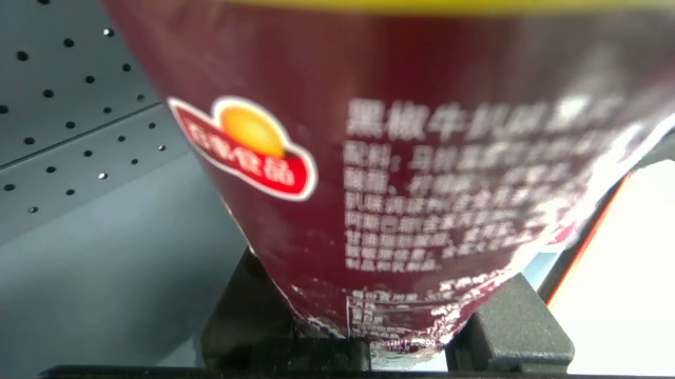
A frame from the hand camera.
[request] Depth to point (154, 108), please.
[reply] Depth: 10.7 inches.
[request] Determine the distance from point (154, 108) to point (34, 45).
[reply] I'd say 3.2 inches.
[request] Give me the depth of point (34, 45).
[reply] The depth is 7.8 inches.
